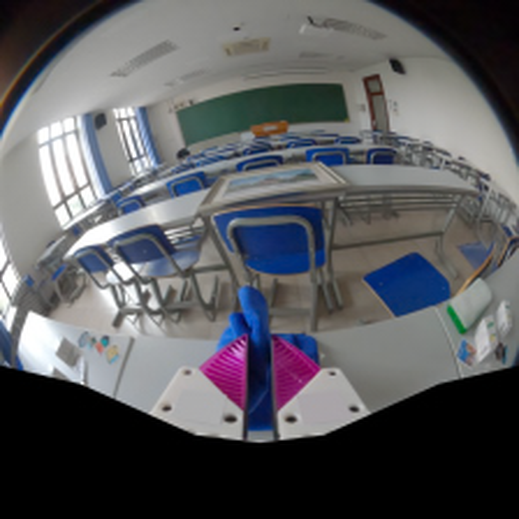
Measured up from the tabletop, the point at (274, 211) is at 1.9 centimeters.
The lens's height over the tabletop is 29.1 centimeters.
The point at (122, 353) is 0.0 centimeters above the tabletop.
